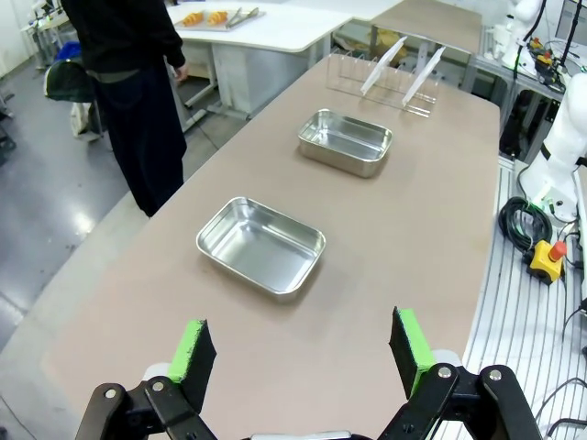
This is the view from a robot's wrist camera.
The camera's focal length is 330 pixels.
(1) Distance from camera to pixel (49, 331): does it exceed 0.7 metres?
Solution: Yes.
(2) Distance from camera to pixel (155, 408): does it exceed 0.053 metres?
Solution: Yes.
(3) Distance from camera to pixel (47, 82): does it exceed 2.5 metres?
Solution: No.
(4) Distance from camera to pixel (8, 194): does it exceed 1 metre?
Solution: Yes.
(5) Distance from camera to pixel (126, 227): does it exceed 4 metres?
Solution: No.
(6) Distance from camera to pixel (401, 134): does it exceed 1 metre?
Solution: No.
